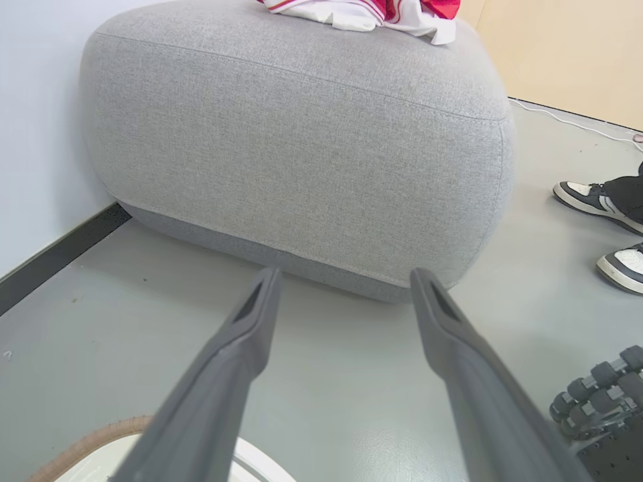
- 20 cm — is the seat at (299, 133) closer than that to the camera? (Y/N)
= N
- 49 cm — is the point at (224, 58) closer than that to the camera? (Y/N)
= Y
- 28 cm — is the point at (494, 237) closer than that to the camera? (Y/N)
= N
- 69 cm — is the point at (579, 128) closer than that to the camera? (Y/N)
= N
